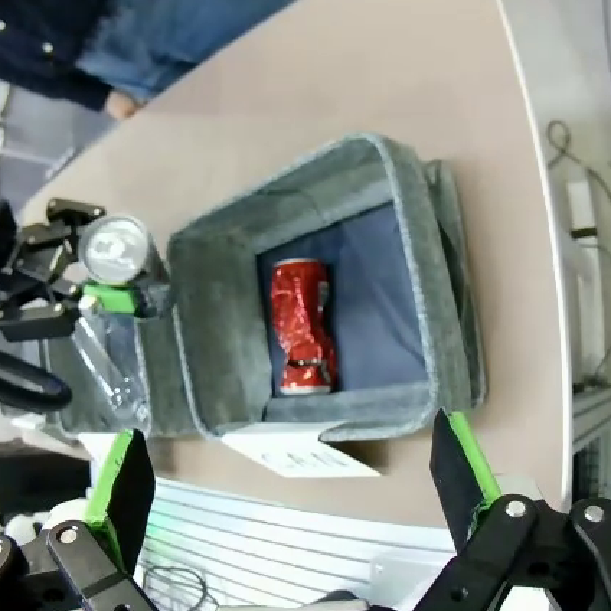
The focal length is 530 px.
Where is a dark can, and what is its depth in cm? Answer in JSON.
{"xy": [117, 250], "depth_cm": 36.5}
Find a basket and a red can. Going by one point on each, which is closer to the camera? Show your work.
Basket: pixel (231, 332), depth ≈ 58.3 cm
Red can: pixel (301, 324), depth ≈ 48.9 cm
Compare the depths: 48.9 < 58.3
Closer: red can
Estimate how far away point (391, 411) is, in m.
0.440
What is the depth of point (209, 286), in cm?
58.1
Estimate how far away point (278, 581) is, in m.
0.736
